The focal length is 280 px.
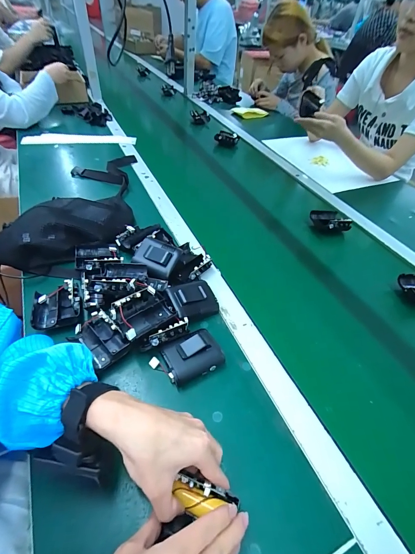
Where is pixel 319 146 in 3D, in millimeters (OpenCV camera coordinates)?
(411, -478, 1023)

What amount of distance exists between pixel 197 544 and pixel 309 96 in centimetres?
87.3

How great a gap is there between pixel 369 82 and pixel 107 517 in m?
1.19

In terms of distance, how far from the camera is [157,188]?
2.499 feet

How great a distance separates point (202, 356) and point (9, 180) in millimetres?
1116

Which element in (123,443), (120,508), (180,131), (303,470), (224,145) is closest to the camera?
(123,443)

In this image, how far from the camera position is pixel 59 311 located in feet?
1.47

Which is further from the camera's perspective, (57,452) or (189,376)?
(189,376)

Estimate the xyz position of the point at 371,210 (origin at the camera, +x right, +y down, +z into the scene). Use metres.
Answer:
(0.488, -0.198, 0.828)

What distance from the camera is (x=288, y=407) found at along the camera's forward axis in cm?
37.9

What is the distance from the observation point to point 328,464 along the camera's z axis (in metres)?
0.33

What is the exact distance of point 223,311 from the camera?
481 mm

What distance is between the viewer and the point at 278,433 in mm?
359

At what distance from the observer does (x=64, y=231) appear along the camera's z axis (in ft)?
1.70

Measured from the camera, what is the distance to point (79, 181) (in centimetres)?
77.9

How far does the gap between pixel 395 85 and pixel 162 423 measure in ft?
3.58

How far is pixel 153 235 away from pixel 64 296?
0.622ft

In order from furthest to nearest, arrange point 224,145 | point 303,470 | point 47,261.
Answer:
point 224,145 > point 47,261 > point 303,470

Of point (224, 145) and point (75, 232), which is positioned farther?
point (224, 145)

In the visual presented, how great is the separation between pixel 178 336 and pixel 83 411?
0.587 feet

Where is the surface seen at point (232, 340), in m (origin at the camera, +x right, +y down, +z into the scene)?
(0.040, 0.101, 0.446)

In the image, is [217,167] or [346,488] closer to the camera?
[346,488]

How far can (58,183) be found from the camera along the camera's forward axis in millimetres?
850
